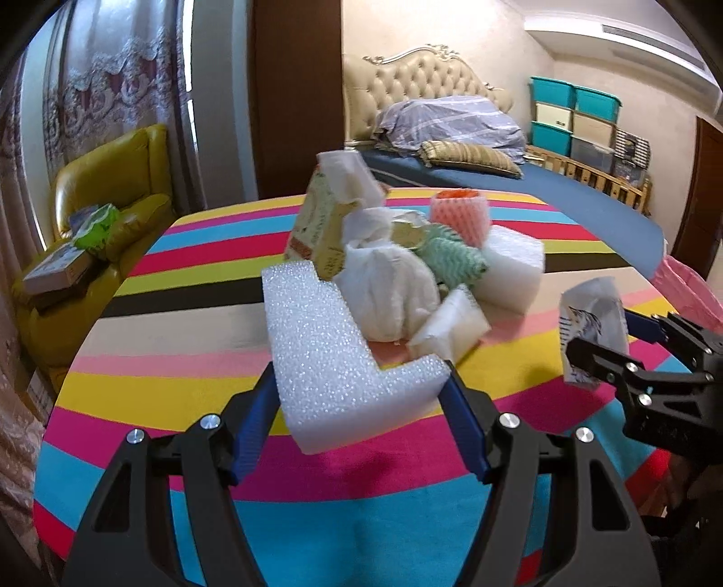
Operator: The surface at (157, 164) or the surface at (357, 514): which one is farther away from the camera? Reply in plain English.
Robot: That would be the surface at (157, 164).
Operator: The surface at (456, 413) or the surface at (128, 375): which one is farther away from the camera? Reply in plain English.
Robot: That would be the surface at (128, 375).
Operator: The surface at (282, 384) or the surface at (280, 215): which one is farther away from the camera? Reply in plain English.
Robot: That would be the surface at (280, 215).
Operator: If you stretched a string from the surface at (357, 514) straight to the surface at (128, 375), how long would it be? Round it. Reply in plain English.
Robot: Somewhere around 22 cm.
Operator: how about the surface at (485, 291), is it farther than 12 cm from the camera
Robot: Yes.
